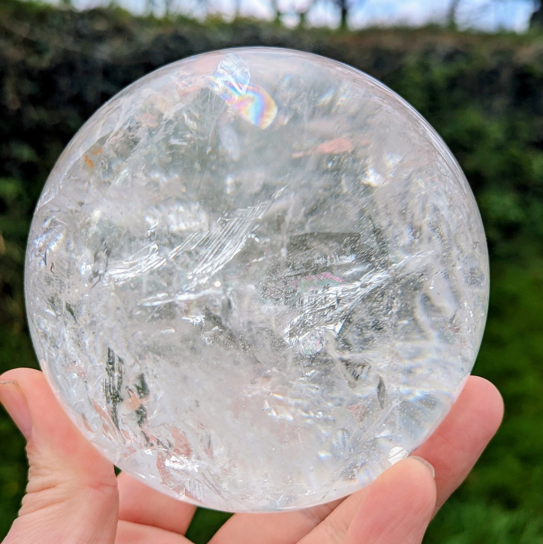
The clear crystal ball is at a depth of 162mm.
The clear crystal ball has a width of 99mm.
